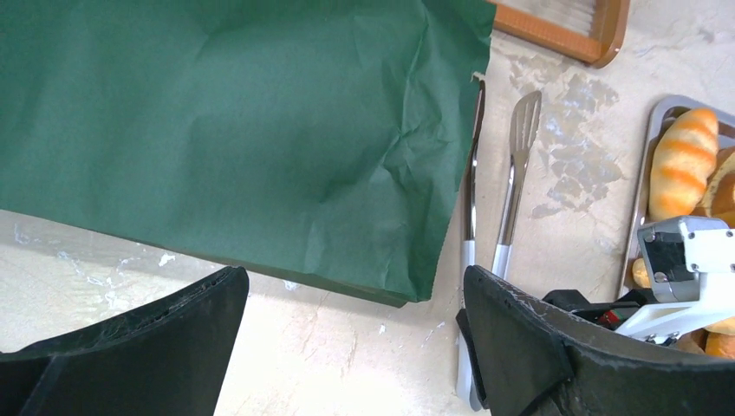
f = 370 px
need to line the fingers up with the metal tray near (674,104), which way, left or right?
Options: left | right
right
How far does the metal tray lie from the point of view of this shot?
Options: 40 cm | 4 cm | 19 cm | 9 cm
40 cm
